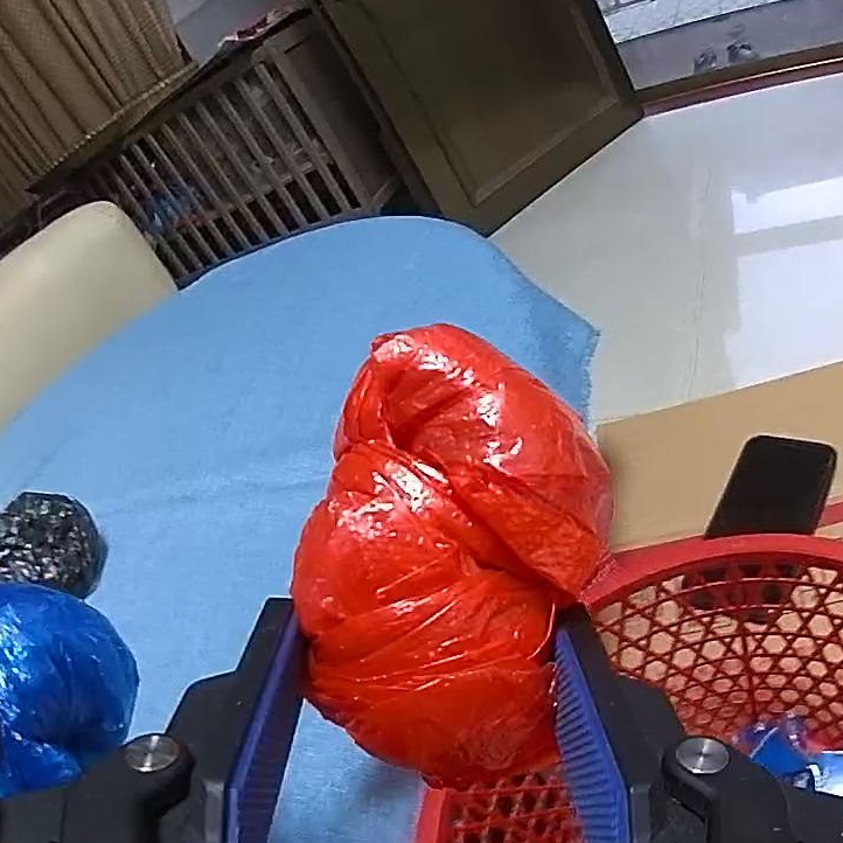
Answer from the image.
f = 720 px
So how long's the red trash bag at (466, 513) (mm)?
about 76 millimeters

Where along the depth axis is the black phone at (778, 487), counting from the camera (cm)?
about 45.2 centimeters

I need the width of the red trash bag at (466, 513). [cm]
about 4.9 centimeters

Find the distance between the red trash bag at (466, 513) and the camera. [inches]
about 4.7 inches

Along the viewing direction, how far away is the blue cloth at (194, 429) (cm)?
about 55.9 centimeters

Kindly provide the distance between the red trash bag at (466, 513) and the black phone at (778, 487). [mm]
about 413 millimeters

